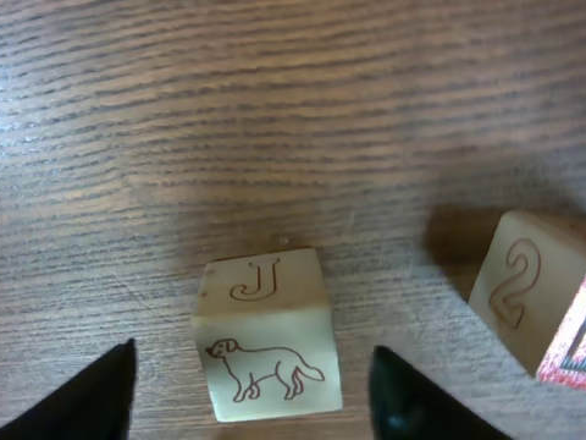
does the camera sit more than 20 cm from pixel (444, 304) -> nope
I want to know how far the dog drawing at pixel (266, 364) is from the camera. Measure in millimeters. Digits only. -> 85
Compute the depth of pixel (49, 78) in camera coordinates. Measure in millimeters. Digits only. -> 90
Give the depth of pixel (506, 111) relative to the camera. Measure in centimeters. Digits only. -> 10
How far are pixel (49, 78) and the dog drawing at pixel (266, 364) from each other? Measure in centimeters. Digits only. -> 8
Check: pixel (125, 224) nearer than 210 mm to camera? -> yep
